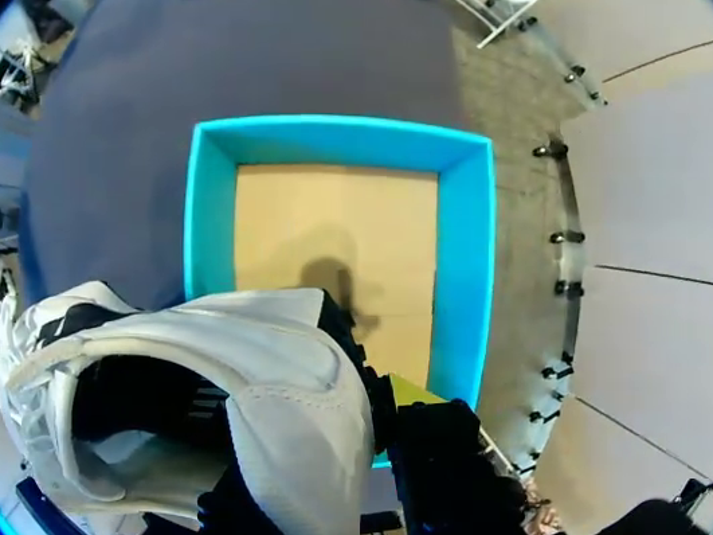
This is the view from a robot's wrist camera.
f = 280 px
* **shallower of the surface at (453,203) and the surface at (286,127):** The surface at (286,127)
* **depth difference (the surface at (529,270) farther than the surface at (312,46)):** 38 inches
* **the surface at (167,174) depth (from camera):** 13 inches
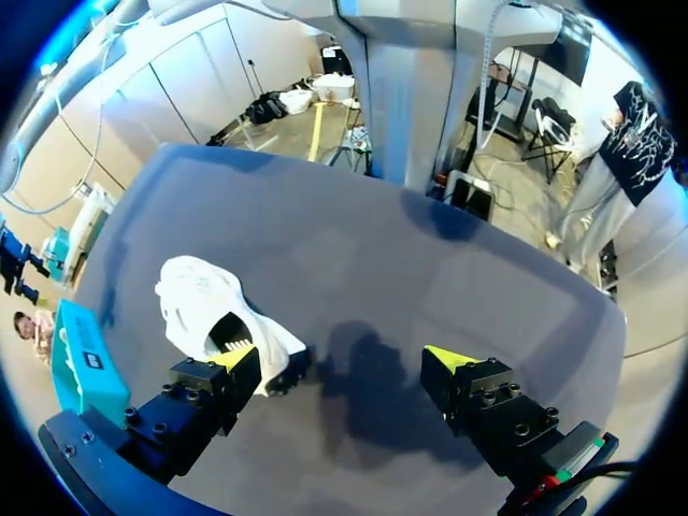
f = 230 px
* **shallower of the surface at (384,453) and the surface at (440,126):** The surface at (384,453)
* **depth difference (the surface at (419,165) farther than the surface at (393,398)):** 16 inches
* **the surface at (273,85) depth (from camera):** 73 inches
